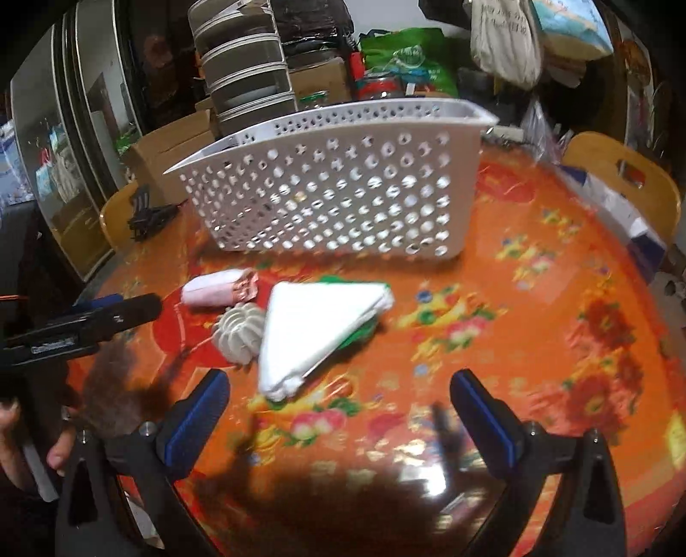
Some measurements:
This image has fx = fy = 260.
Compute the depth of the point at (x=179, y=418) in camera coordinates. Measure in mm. Roughly 70 mm.
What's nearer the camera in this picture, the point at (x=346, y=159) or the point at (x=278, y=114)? The point at (x=346, y=159).
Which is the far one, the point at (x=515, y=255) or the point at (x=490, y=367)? The point at (x=515, y=255).
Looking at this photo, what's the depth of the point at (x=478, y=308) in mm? Roughly 180 mm.
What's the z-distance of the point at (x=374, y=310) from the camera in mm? Roughly 158 mm.
